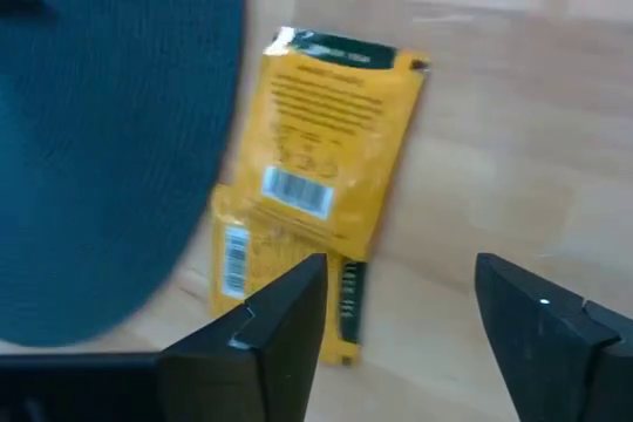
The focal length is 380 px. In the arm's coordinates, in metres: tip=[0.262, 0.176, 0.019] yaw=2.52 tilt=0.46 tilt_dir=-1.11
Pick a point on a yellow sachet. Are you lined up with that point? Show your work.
Yellow sachet: pixel (340, 82)
Spot straight below the gripper: (435, 250)
Error right in the picture: about -0.036 m
Error up in the picture: about 0.058 m
Picture right, in the arm's axes = (cos(yaw), sin(yaw)) = (cos(2.52), sin(2.52)) = (-0.813, 0.582)
Picture up, in the arm's axes = (-sin(yaw), cos(yaw)) = (-0.582, -0.813)
Move = error right * picture right + error up * picture up = -0.036 * (-0.813, 0.582) + 0.058 * (-0.582, -0.813) = (-0.004, -0.068) m
Goal = tip + move = (0.262, 0.176) + (-0.004, -0.068) = (0.258, 0.108) m
Distance to move = sqrt((-0.004)^2 + (-0.068)^2) = 0.068 m
Lined up (within 0.02 m)? 0.068 >= 0.02, so no
